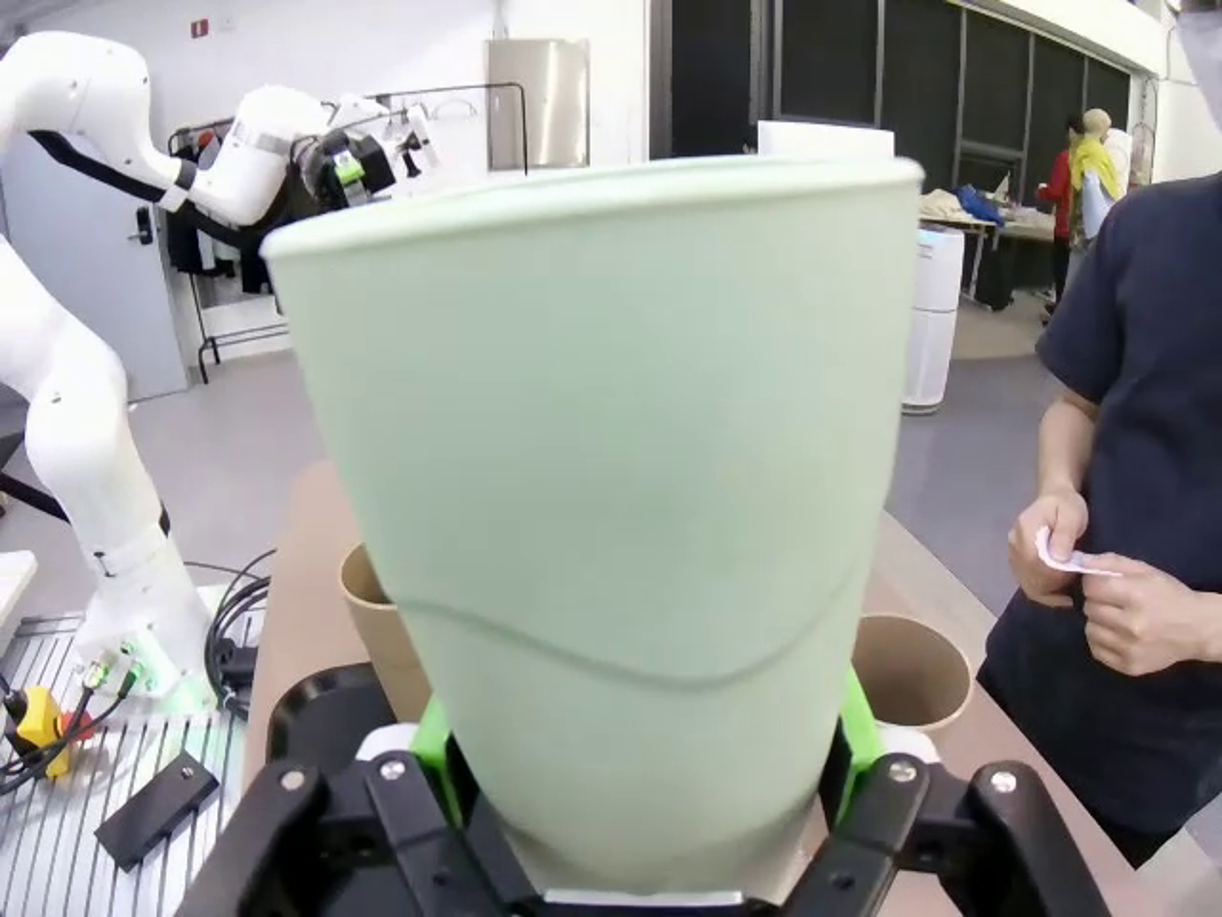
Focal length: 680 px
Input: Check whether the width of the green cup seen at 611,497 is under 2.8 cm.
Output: nope
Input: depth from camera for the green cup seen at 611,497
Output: 6.4 cm
